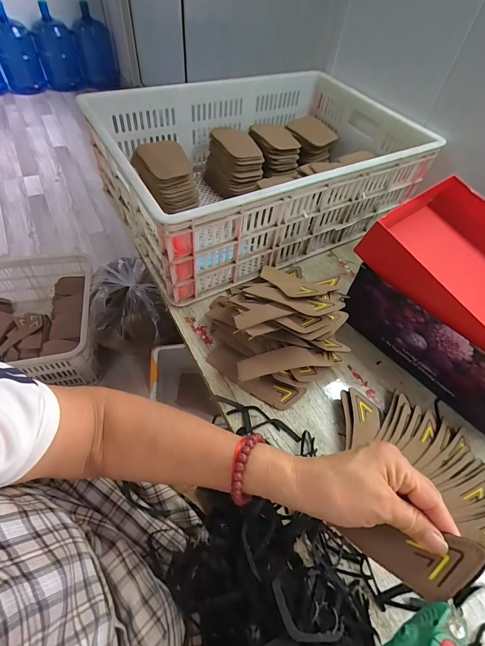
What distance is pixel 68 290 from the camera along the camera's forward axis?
1.212 metres

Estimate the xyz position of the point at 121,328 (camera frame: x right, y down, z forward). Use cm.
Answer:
(-36.4, 1.5, 94.2)

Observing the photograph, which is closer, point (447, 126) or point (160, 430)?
point (160, 430)

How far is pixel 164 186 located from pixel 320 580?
2.306 ft

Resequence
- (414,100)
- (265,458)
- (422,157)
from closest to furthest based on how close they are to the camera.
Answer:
(265,458) < (422,157) < (414,100)

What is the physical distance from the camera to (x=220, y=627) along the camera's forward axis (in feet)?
0.986

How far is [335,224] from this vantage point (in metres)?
0.649

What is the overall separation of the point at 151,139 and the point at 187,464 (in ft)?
2.428

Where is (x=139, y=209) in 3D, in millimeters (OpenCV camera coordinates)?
(-179, -196, 543)

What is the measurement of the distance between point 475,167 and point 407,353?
0.644 metres

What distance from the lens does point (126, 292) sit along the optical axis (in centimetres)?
97.9

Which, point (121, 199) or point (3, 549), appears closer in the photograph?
point (3, 549)

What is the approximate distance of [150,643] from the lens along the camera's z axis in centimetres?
26.3

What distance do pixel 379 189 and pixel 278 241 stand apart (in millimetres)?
253

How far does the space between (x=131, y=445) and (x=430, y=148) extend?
74.8 cm

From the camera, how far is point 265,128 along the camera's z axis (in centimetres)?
85.8

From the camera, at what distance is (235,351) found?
0.497m

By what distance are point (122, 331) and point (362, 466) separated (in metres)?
0.845

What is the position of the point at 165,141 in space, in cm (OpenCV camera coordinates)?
(-17.7, -41.5, 71.9)

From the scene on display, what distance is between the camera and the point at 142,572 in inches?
11.85

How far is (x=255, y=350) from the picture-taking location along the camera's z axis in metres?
0.477

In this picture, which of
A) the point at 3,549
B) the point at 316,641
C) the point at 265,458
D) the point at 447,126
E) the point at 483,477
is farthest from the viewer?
the point at 447,126

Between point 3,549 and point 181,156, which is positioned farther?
point 181,156
